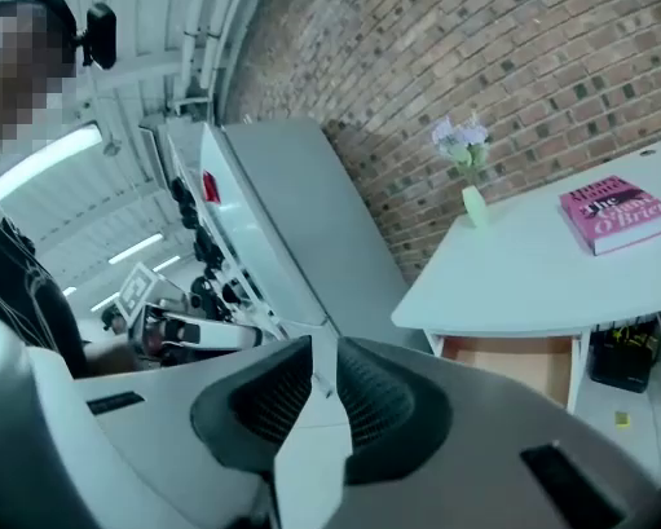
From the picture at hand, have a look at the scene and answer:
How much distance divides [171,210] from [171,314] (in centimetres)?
443.3

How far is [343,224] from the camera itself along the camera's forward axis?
2.871 ft

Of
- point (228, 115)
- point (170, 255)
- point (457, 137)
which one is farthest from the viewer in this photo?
point (170, 255)

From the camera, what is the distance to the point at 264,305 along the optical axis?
1.141 m

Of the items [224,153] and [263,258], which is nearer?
[224,153]

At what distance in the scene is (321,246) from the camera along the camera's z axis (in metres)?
0.789

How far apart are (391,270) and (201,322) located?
97.0 cm

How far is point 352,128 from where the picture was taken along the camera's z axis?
0.849 m

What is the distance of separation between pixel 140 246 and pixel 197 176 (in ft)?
12.487

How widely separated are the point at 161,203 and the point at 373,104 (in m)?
3.946

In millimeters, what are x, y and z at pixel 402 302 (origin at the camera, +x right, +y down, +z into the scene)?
(176, 94, 463)

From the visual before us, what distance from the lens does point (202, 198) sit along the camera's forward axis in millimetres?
1009

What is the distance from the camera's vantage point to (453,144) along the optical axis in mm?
437

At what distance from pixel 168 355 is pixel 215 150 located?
2.361ft

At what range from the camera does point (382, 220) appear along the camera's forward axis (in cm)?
105.3

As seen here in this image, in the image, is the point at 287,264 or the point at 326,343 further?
the point at 326,343

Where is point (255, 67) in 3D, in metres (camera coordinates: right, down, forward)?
(-0.555, -1.446, 0.956)

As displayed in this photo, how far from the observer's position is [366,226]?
3.175 feet

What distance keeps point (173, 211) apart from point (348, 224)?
4.202 metres

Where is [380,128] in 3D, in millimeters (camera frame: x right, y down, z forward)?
(243, -625, 762)

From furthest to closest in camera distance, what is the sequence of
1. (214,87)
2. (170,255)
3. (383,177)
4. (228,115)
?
(170,255) > (228,115) > (214,87) > (383,177)

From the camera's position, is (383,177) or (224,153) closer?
(224,153)

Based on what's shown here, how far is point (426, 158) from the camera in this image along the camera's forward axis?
716mm
